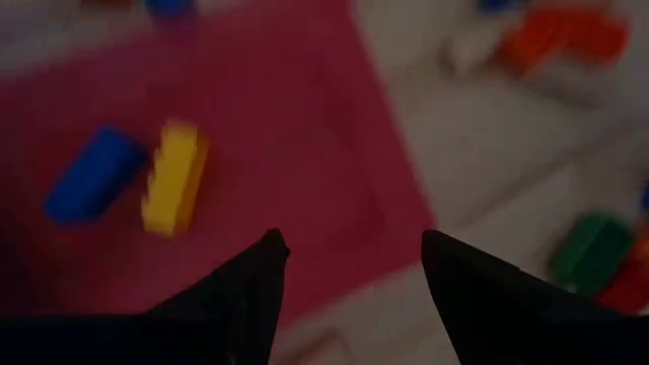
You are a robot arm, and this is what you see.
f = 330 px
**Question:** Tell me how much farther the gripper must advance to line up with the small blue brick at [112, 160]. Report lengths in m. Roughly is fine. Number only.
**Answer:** 0.10

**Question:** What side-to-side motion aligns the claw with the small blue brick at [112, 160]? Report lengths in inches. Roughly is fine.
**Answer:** left: 6

